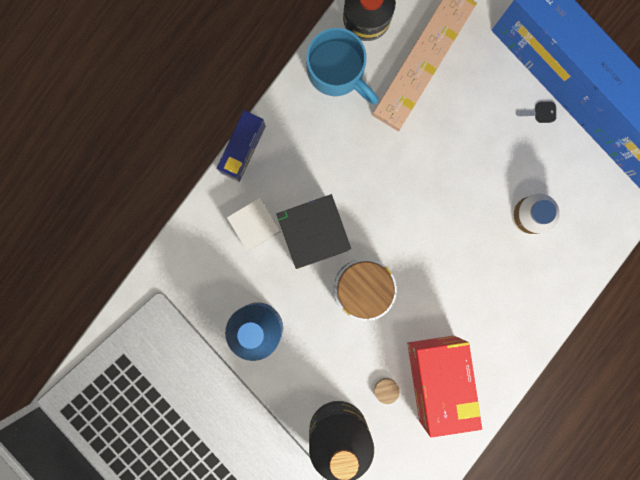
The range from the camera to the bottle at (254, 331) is 1.45 m.
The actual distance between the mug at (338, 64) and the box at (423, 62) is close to 0.11 m.
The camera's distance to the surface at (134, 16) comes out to 2.41 m.
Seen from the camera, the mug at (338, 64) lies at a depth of 1.66 m.
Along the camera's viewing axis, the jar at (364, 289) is 1.55 m out.
